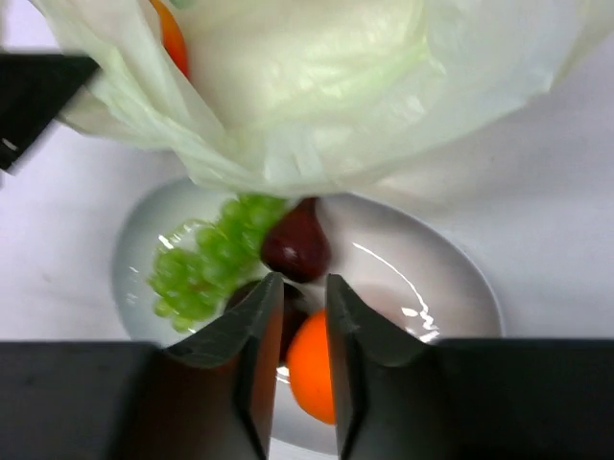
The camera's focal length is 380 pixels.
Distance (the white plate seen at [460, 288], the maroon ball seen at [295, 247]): 114 millimetres
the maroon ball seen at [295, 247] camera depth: 253 millimetres
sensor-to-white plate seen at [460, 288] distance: 253 millimetres
